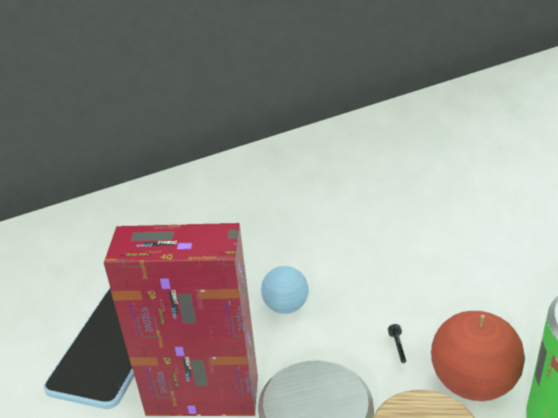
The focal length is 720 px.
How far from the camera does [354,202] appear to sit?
781mm

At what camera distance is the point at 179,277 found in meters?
0.478

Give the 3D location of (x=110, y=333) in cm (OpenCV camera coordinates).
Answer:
(-14.9, 11.1, 63.3)

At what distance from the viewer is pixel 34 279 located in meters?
0.711

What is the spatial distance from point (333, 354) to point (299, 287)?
6.4 centimetres

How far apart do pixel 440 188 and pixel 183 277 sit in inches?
15.78

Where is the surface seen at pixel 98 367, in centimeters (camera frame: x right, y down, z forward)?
(-15.2, 13.3, 60.3)

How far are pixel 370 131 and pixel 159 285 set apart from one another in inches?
18.97

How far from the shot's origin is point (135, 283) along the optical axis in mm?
483

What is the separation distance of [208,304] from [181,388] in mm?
94

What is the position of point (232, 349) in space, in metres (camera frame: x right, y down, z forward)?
(-0.034, 0.101, 0.518)

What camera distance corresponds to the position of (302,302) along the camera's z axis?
63.5 cm

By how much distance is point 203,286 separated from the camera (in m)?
0.482

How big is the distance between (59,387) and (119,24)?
0.394 metres

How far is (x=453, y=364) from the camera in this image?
53.4cm

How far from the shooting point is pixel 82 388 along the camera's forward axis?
1.919 ft

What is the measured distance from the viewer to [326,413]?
0.520 metres
